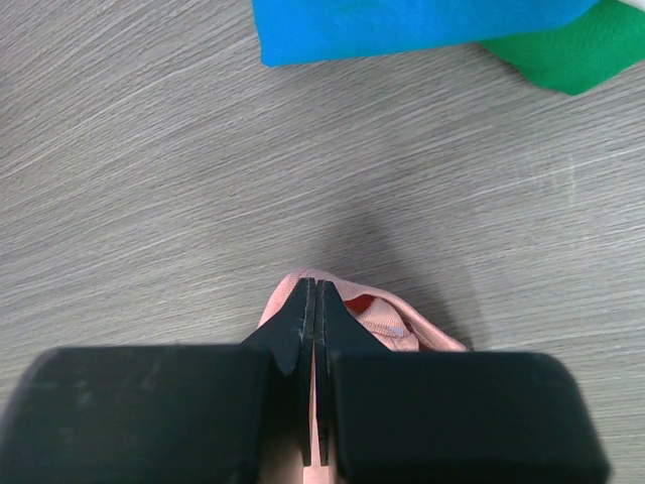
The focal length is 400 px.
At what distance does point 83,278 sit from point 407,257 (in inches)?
10.12

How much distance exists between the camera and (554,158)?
0.648ft

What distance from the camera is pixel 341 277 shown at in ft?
0.812

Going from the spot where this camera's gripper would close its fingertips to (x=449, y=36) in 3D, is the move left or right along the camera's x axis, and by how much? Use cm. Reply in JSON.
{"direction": "right", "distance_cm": 4.6}

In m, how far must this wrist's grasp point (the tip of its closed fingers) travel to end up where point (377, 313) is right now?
0.082

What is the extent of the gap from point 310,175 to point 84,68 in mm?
178

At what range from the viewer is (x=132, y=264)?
295mm

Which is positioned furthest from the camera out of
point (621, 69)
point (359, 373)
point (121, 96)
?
point (121, 96)

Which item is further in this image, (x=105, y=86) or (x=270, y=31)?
(x=105, y=86)

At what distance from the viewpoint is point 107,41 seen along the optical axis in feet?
0.845

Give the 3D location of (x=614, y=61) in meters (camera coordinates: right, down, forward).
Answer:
(0.114, -0.071, 0.154)

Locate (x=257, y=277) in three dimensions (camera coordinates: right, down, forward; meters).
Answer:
(-0.045, 0.024, 0.265)

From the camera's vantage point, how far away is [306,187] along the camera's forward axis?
0.788 ft

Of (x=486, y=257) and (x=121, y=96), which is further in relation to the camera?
(x=121, y=96)

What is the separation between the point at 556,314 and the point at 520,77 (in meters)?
0.127

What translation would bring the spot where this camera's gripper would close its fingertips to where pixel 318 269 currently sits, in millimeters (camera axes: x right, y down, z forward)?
(0, 0, 99)

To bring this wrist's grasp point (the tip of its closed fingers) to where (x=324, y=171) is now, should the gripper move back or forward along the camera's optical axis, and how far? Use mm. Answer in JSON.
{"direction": "forward", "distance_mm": 85}

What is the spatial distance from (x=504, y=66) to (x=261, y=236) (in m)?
0.167

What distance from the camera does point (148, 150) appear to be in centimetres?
26.7

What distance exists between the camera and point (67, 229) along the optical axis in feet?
1.008

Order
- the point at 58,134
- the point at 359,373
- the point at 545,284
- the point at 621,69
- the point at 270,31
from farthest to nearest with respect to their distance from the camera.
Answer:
the point at 58,134, the point at 545,284, the point at 270,31, the point at 621,69, the point at 359,373

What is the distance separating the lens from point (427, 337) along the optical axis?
0.733 ft

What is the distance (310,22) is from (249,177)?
106mm

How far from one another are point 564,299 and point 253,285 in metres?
0.187

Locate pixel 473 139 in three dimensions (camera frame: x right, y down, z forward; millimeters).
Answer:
(78, -54, 207)

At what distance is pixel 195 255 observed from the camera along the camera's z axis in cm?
27.7

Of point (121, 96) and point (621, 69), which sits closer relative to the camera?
point (621, 69)
